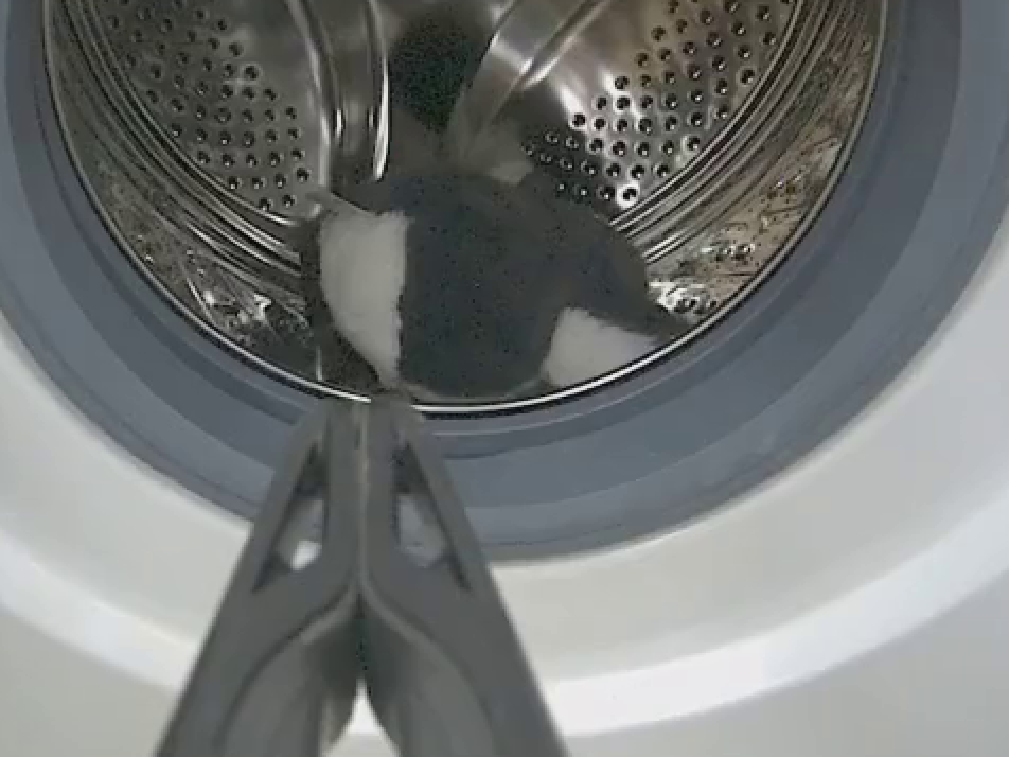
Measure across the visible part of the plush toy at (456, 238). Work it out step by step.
Actual size ≈ 11.2 cm
Edges: (333, 323), (546, 176)
Apparent size = √((546 − 333)² + (323 − 176)²) = 259 px
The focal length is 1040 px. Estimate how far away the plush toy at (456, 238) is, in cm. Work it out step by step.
Distance from the camera = focal length × actual size ÷ apparent size = 1040 × 11.2 ÷ 259 = 45.0 cm
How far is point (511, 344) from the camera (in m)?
0.454
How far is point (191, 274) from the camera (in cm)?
44.2
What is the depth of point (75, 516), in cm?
40.7
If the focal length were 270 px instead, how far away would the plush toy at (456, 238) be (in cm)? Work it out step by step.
Distance from the camera = focal length × actual size ÷ apparent size = 270 × 11.2 ÷ 259 = 11.7 cm
